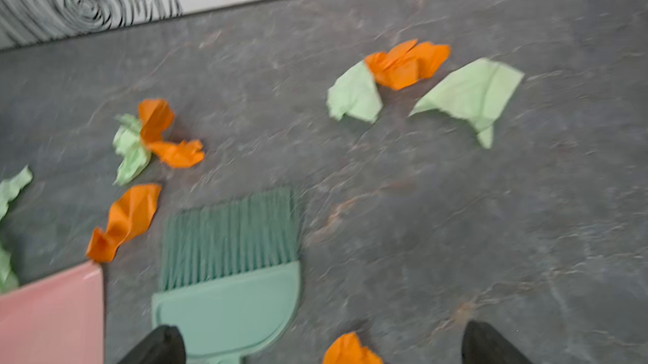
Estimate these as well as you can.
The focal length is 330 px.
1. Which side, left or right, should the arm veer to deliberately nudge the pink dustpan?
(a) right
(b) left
b
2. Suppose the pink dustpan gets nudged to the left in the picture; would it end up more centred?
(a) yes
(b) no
b
